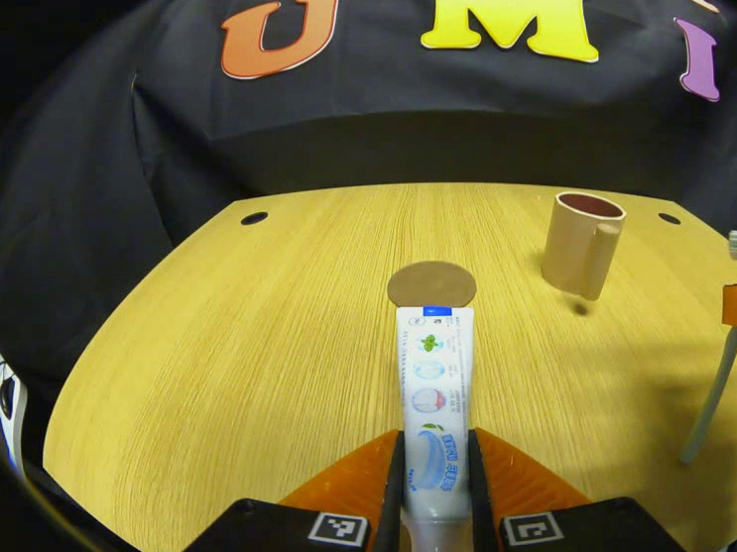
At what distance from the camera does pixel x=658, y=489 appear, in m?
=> I'd say 0.081 m.
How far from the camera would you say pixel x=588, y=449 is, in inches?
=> That's 5.0 in.
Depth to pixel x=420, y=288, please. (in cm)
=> Maybe 28.3 cm.
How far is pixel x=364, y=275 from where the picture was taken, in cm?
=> Around 32.0 cm.
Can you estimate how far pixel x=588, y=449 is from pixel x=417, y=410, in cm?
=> I'd say 12.1 cm.
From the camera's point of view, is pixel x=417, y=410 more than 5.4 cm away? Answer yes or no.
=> yes
